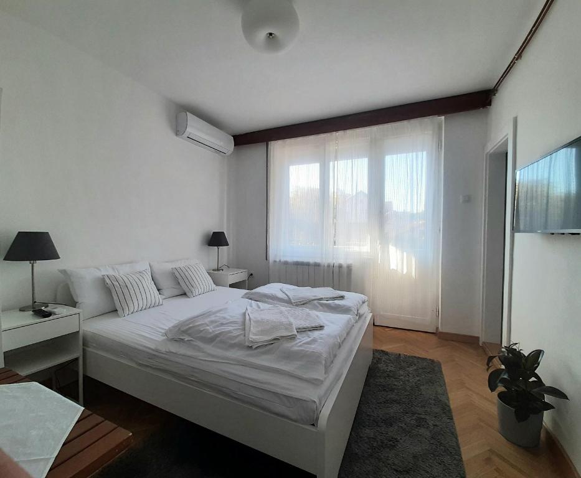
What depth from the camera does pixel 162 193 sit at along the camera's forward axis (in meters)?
3.05

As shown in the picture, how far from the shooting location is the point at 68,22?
1.94m

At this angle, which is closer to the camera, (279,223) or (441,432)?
(441,432)

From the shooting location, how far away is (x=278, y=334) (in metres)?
1.52

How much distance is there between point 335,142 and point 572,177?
8.75 ft

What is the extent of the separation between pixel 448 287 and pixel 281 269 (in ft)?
7.26

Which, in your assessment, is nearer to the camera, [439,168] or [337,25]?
[337,25]

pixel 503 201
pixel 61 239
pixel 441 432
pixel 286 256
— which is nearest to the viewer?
pixel 441 432

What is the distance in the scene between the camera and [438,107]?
296 centimetres

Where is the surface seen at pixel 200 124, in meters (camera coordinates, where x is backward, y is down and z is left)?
(-3.28, -1.43, 1.12)

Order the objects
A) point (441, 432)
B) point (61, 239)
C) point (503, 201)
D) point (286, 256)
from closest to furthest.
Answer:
1. point (441, 432)
2. point (61, 239)
3. point (503, 201)
4. point (286, 256)

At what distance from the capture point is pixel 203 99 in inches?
119

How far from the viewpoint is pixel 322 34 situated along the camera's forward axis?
6.59 feet

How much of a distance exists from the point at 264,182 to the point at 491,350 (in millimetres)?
3517

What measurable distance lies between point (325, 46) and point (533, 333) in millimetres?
2655

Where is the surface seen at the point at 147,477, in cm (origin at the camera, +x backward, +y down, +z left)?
(-133, 122, 73)

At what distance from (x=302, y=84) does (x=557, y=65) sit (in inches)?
76.4

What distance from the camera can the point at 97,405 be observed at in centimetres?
189

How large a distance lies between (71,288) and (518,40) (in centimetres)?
401

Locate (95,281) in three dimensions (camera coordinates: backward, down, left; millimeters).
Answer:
(-2184, 356, 1628)

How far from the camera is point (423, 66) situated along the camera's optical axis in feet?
7.88

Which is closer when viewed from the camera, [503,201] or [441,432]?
[441,432]

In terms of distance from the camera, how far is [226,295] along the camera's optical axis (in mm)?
2816
